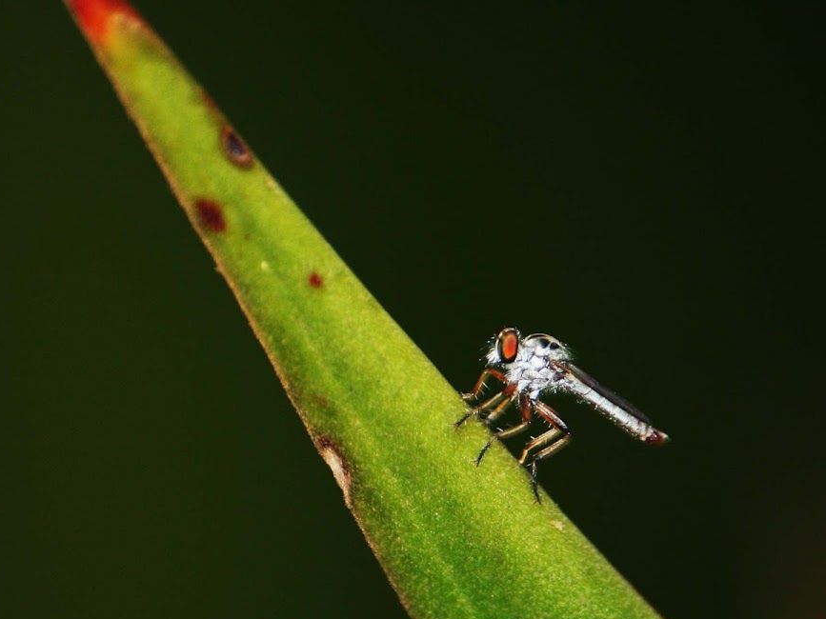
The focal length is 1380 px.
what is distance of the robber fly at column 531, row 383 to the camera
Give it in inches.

3.3 inches

